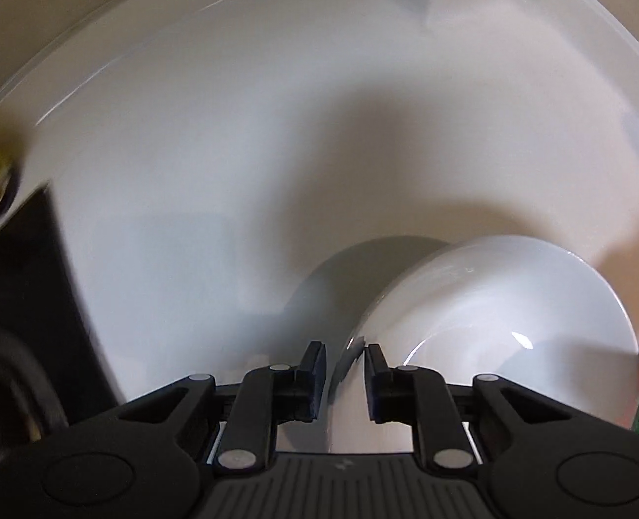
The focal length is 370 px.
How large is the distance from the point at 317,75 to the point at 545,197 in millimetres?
176

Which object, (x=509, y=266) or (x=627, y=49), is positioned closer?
(x=509, y=266)

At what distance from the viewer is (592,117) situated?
0.216 metres

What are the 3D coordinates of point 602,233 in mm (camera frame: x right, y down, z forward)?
(192, -19, 197)

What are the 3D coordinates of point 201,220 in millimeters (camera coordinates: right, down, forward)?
(-72, -24, 217)

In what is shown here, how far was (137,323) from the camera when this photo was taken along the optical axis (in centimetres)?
20.5

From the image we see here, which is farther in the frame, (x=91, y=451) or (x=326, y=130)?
(x=326, y=130)

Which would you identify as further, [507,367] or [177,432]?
[507,367]

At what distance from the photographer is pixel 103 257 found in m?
0.217

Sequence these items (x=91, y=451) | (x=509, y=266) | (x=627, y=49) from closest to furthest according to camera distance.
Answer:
(x=91, y=451)
(x=509, y=266)
(x=627, y=49)

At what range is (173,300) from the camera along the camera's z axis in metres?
0.207

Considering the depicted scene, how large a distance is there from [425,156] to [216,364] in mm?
176

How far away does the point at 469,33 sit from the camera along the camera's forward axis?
0.784 feet

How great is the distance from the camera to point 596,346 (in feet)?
0.477

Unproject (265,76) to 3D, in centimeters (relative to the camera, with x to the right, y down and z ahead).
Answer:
(-4.0, -13.0, 23.8)

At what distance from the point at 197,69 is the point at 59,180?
0.456 feet

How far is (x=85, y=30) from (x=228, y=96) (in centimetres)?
17.1

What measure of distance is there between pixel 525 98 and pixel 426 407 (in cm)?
24.7

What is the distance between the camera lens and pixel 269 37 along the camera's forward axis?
9.74 inches

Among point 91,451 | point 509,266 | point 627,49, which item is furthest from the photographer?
point 627,49

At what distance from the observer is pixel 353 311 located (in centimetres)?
19.9

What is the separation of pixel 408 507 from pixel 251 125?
0.230 meters

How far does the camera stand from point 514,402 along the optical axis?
7.7 cm
